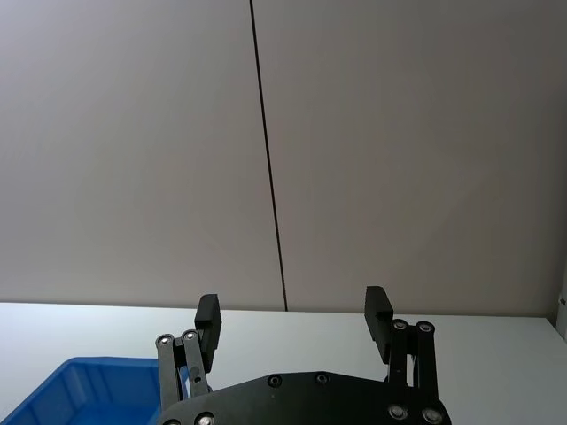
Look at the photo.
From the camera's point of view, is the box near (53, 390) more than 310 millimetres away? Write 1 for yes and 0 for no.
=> 1
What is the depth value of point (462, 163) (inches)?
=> The camera sees point (462, 163) at a depth of 19.6 inches.
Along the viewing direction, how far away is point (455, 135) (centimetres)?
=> Point (455, 135) is at a depth of 48.7 centimetres.
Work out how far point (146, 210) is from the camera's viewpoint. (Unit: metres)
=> From the lens, point (146, 210) is about 0.639 metres away.
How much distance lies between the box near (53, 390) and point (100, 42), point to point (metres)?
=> The 3D distance between the box near (53, 390) and point (100, 42) comes to 0.507 metres.
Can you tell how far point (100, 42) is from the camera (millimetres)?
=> Point (100, 42) has a depth from the camera of 551 millimetres.
